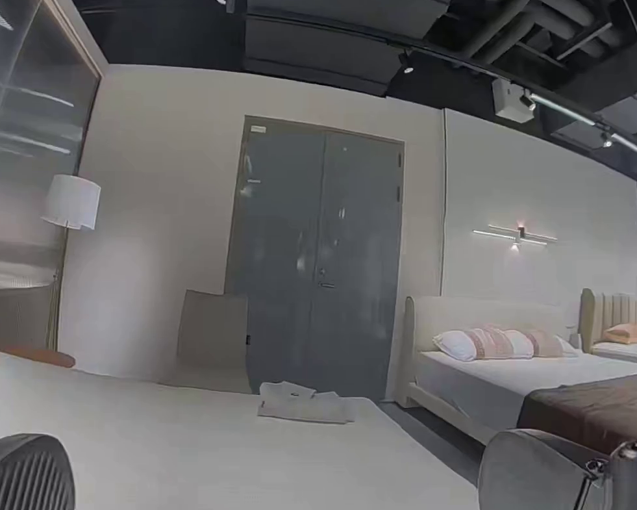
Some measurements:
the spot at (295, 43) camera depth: 2.62 metres
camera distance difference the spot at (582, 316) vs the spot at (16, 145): 1.86 metres
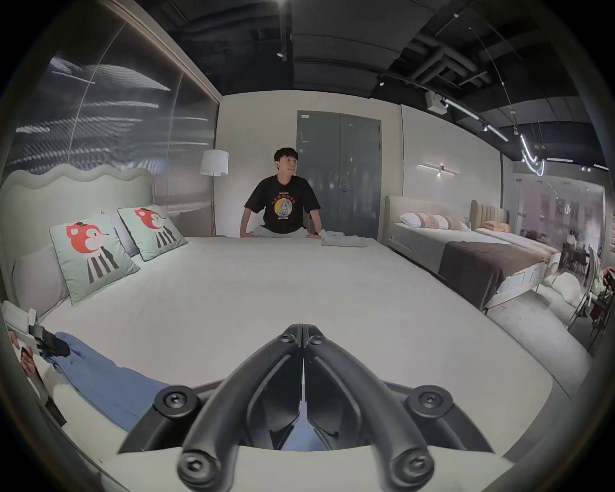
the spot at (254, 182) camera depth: 2.72 metres
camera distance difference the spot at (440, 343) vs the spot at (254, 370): 0.26 metres
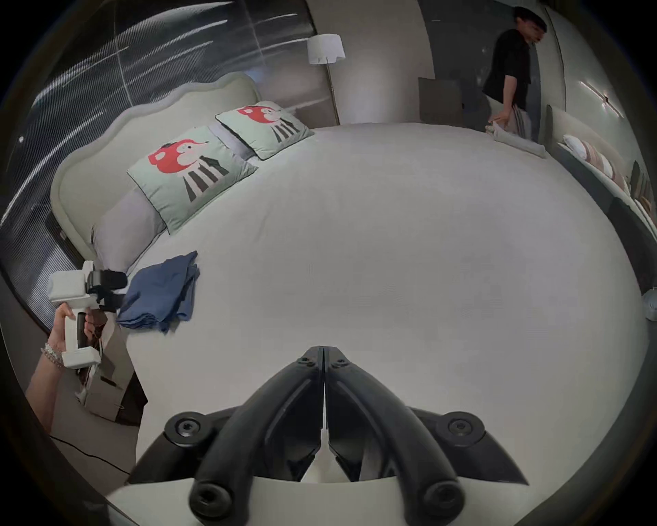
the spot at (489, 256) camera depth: 0.21 metres
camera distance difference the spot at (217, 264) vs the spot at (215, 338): 0.11 metres
